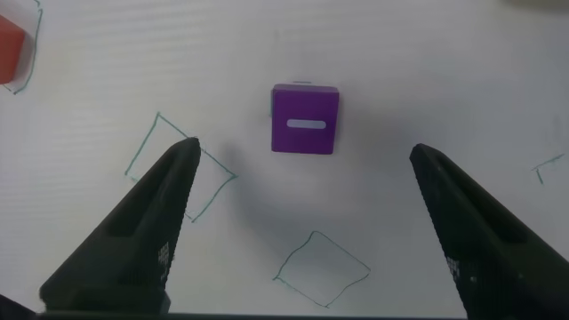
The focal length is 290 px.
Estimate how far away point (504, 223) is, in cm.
8.2
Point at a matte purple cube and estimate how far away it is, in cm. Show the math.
Position in the image: (305, 131)
Opposite edges: (272, 117), (336, 120)
Apparent span = sqrt((336 - 272)**2 + (120 - 117)**2) = 64 px
True span ~ 2.9 cm
Distance from the camera = focal length * true span / apparent span = 290 * 2.9 / 64 = 13.1 cm
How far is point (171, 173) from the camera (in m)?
0.100
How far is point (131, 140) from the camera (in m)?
0.156
